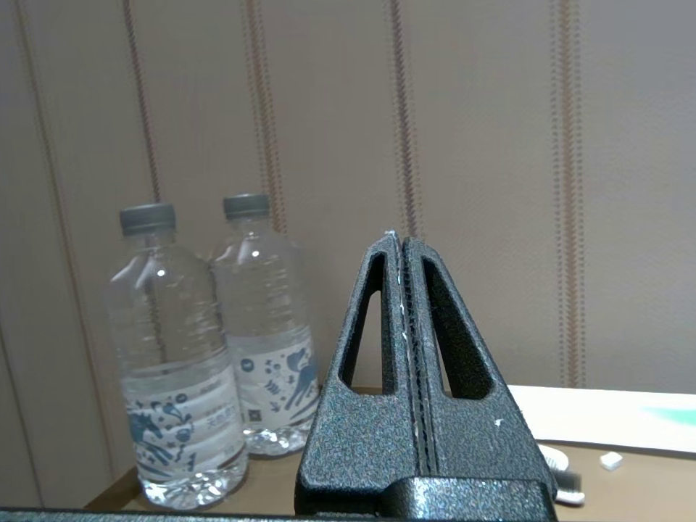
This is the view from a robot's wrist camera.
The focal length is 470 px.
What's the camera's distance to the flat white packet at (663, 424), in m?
about 0.290 m
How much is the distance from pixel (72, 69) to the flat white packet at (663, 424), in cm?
about 57.9 cm
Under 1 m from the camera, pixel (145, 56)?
yep
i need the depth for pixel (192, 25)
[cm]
about 42.0 cm
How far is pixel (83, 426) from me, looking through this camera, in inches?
about 21.4 in
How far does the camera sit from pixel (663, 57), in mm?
about 320 mm
